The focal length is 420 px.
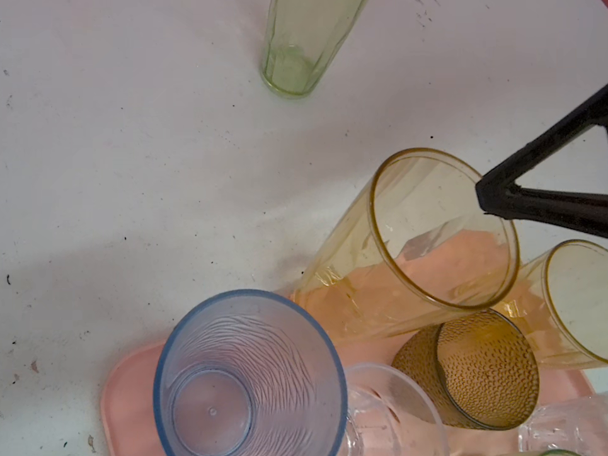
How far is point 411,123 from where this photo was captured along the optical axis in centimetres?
47.4

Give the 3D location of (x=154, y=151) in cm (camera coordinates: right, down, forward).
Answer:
(-13.3, -6.3, 36.3)

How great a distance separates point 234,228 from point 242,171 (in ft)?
0.18

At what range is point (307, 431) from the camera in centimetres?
20.3

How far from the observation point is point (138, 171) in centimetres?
35.0

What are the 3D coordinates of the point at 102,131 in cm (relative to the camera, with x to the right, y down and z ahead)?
(-17.7, -7.9, 35.4)

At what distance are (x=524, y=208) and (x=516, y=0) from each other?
19.92 inches

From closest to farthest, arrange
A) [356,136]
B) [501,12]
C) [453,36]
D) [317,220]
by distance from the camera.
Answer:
[317,220], [356,136], [453,36], [501,12]

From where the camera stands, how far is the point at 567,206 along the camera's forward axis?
0.710 ft

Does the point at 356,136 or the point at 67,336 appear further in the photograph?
the point at 356,136

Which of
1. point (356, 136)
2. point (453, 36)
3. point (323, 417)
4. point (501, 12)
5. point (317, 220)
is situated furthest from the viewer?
point (501, 12)

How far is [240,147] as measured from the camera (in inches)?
15.50

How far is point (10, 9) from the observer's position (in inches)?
14.70

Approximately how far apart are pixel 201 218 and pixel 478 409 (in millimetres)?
236

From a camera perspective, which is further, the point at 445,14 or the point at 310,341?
the point at 445,14

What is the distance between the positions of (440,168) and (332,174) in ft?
0.56

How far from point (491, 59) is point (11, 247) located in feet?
1.80

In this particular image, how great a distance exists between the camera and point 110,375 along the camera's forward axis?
10.57 inches

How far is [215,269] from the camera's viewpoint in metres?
0.34

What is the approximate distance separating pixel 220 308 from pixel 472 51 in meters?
0.49

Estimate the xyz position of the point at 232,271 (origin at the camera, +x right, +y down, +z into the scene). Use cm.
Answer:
(-6.0, 3.4, 34.2)

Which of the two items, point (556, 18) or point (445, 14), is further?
point (556, 18)

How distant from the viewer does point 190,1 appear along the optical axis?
0.45 meters
